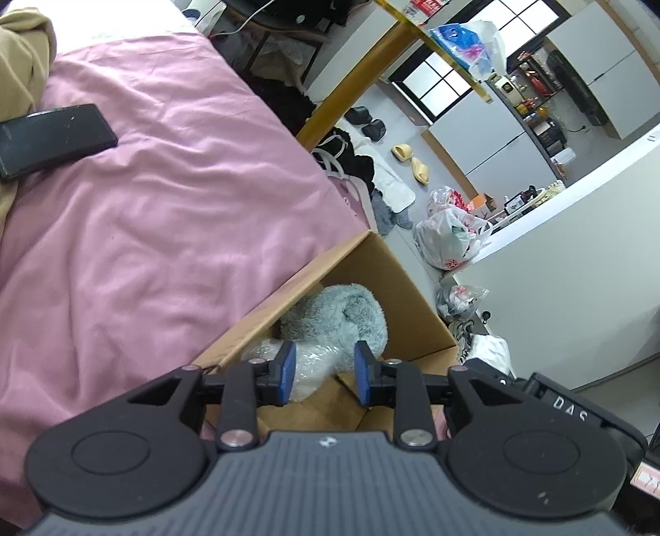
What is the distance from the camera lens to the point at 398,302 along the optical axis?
293 millimetres

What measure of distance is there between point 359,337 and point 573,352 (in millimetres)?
1436

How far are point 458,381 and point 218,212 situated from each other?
0.911 ft

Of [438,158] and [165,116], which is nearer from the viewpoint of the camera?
[165,116]

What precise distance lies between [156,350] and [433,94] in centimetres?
298.4

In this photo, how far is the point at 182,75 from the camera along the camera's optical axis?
1.111 feet

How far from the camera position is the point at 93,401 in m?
0.15

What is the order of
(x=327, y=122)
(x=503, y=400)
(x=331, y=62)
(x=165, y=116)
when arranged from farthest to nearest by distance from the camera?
1. (x=331, y=62)
2. (x=327, y=122)
3. (x=165, y=116)
4. (x=503, y=400)

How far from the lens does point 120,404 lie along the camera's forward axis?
62 millimetres

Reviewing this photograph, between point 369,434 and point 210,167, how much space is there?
326 mm

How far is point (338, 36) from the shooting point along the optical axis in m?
1.02

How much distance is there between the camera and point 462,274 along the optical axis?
4.231 feet

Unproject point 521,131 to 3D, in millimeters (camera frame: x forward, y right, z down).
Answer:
(1701, 1417, -1031)

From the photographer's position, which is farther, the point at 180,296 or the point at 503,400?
the point at 180,296

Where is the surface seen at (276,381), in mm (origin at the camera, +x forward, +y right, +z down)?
(98, -17, 36)

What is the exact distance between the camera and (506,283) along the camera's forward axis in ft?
3.85

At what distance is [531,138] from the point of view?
66.19 inches

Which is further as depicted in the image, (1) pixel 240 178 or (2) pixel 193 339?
(1) pixel 240 178

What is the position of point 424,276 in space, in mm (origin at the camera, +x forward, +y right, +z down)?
(1292, 430, 12)

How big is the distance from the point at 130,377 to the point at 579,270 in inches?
55.14

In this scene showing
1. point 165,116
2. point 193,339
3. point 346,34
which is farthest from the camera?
point 346,34

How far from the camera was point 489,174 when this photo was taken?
6.585 feet

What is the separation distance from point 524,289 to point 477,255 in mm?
270
